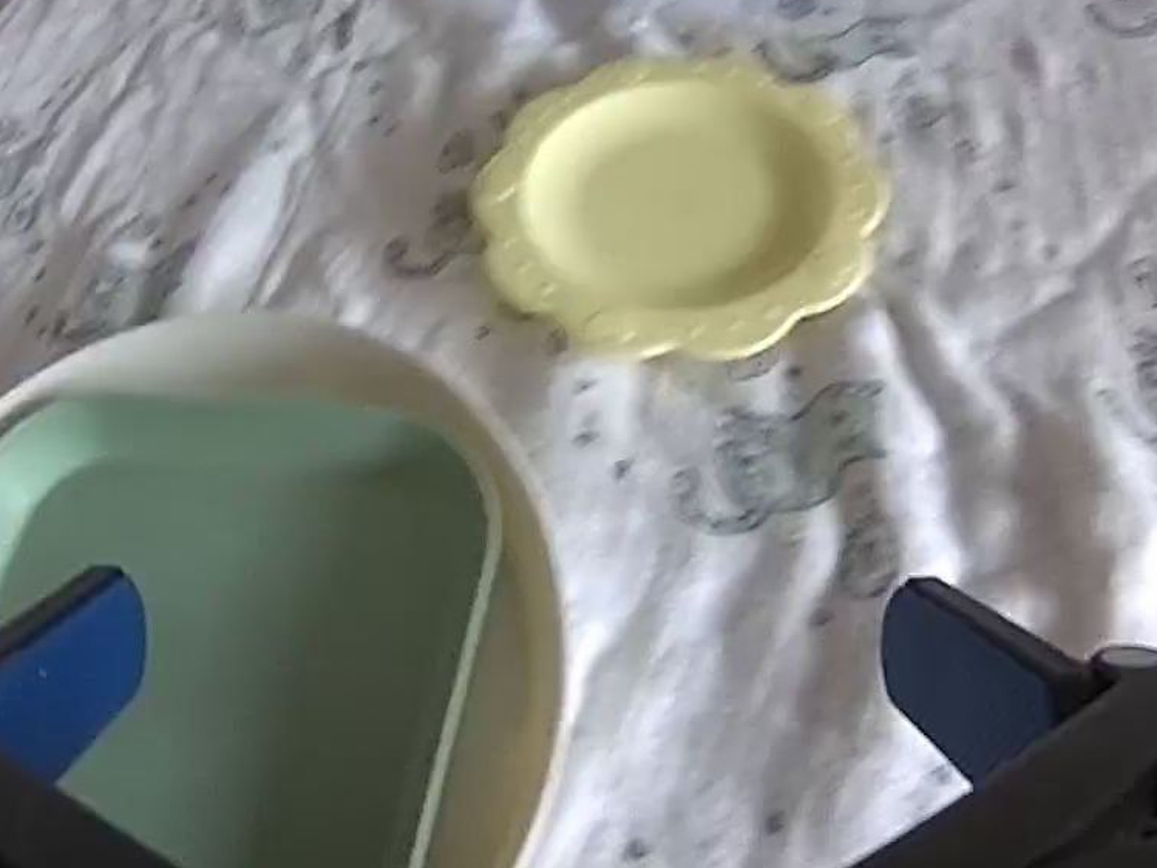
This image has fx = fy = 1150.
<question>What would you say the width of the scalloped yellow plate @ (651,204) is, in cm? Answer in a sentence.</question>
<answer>A grasp on the scalloped yellow plate @ (651,204) requires a jaw opening of about 9.9cm.</answer>
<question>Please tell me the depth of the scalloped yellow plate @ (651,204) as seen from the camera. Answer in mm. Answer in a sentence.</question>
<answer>The scalloped yellow plate @ (651,204) appears at a camera distance of 282mm.</answer>
